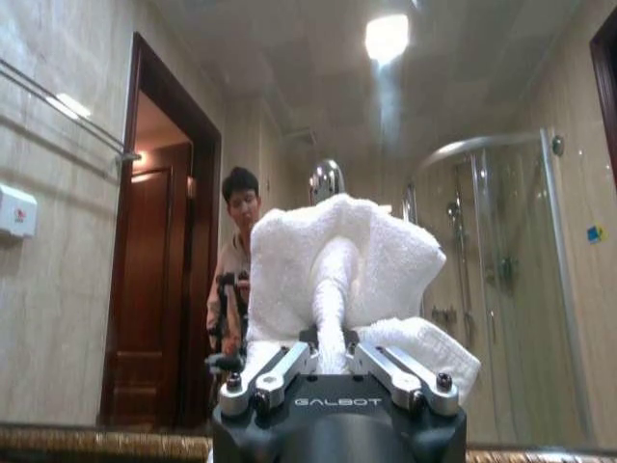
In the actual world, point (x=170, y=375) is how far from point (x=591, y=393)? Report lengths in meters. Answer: about 1.67 m
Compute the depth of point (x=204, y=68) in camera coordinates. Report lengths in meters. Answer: about 1.83 m
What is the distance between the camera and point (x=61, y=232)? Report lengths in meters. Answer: about 0.93 m
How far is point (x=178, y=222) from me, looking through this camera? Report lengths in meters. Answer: about 1.57 m
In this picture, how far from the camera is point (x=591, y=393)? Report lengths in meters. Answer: about 1.11 m
